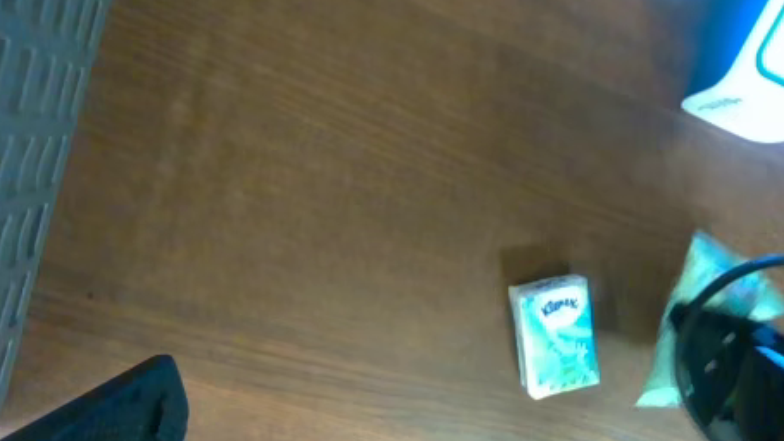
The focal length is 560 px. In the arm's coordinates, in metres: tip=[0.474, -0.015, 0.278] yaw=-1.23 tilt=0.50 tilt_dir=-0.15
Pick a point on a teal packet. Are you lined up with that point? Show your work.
Teal packet: at (550, 302)
Where the gripper would land: (357, 226)
Gap right in the picture ≈ 0.127 m
Gap up in the picture ≈ -0.051 m
Picture right, in the arm's axes = (cos(yaw), sin(yaw)) = (cos(-1.23), sin(-1.23)) = (0.334, -0.942)
Picture up, in the arm's axes = (-sin(yaw), cos(yaw)) = (0.942, 0.334)
Move = gap right × picture right + gap up × picture up = 0.127 × (0.334, -0.942) + (-0.051) × (0.942, 0.334) = (-0.006, -0.137) m
Target = tip + move = (0.474, -0.015) + (-0.006, -0.137) = (0.468, -0.152) m
Distance to move = √((-0.006)² + (-0.137)²) = 0.137 m
Lined up (within 0.02 m)? 0.137 ≥ 0.02, so no
